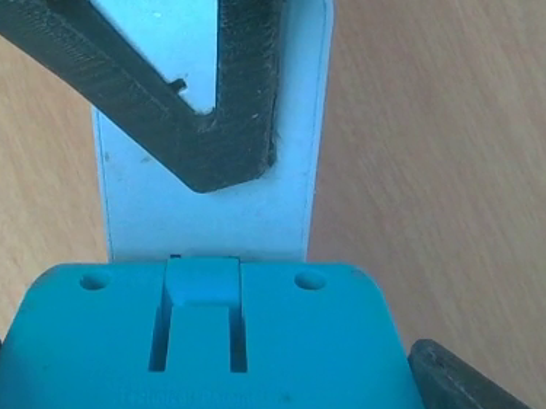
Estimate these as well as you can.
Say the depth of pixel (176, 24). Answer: Relative to the camera, pixel (176, 24) sits at a depth of 96 mm.
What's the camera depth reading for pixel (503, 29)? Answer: The depth of pixel (503, 29) is 326 mm.
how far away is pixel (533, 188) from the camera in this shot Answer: In camera coordinates, pixel (533, 188) has a depth of 324 mm.
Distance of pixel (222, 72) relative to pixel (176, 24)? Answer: Measured in 3D, the distance from pixel (176, 24) to pixel (222, 72) is 12 mm.
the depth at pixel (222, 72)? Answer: The camera sees pixel (222, 72) at a depth of 94 mm.
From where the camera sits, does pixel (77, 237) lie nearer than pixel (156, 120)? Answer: Nope
